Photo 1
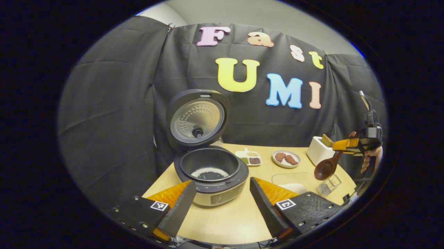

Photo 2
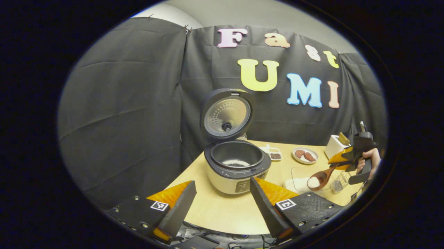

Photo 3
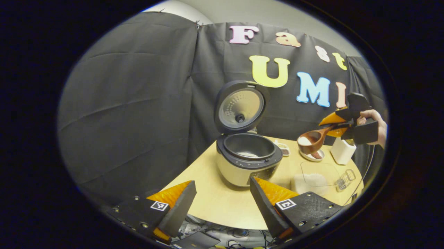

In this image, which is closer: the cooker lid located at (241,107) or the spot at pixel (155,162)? The cooker lid located at (241,107)
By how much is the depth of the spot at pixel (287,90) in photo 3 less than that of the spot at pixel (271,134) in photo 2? 16.3 cm
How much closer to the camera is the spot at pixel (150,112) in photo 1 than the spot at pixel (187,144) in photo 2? 33.6 cm
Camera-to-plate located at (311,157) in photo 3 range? 53.2 cm
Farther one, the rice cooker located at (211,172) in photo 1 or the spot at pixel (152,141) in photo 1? The spot at pixel (152,141) in photo 1
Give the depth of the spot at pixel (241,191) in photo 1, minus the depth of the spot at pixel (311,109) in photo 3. -38.9 cm
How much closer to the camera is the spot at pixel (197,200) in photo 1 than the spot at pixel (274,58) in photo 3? 40.6 cm
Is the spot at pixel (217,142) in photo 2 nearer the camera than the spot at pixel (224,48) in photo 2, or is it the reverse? The spot at pixel (217,142) in photo 2
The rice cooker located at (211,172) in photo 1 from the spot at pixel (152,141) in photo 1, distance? 69.4 cm
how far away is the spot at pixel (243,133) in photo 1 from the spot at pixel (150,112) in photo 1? 82.9 cm
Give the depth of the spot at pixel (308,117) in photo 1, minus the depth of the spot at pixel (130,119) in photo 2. 27.8 cm
